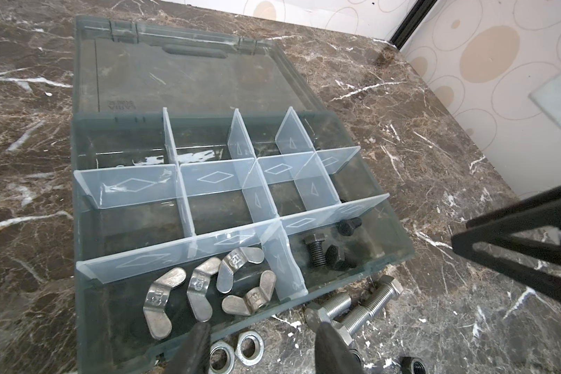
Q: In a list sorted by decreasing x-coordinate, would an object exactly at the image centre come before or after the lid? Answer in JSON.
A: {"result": "before"}
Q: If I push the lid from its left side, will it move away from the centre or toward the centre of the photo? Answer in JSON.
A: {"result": "toward the centre"}
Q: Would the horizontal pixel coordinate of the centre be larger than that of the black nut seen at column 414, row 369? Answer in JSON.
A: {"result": "no"}
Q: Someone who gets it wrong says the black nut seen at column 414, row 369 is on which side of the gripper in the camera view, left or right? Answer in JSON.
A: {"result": "left"}
